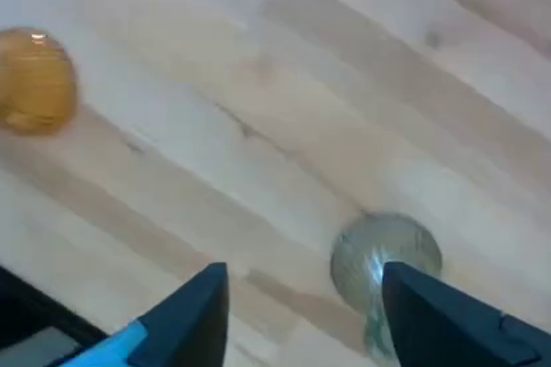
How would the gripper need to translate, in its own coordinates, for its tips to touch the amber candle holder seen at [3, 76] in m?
left: 0.162 m, up: 0.042 m, forward: 0.154 m
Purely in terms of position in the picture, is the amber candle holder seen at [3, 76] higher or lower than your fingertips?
higher
